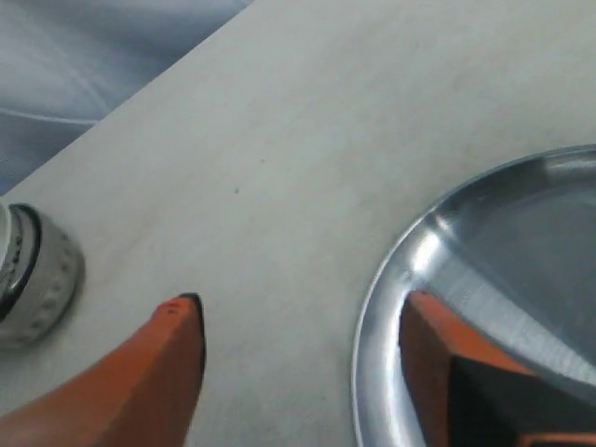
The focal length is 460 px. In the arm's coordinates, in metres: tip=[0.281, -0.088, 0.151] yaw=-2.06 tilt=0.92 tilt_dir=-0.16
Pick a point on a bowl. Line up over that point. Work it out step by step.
Bowl: at (33, 275)
Where the gripper would land: (421, 394)
Offset right in the image ~ -0.279 m
Offset up in the image ~ 0.093 m
Image right, in the arm's axes = (cos(yaw), sin(yaw)) = (cos(-2.06), sin(-2.06)) = (-0.470, -0.883)
Image up, in the arm's axes = (-sin(yaw), cos(yaw)) = (0.883, -0.470)
Move = offset right * image right + offset up * image up = -0.279 * (-0.470, -0.883) + 0.093 * (0.883, -0.470) = (0.213, 0.203) m
New position = tip + move = (0.281, -0.088) + (0.213, 0.203) = (0.494, 0.115) m
Length of the move = sqrt(0.213**2 + 0.203**2) = 0.294 m
Lined up before the move (within 0.02 m)? 0.294 >= 0.02, so no
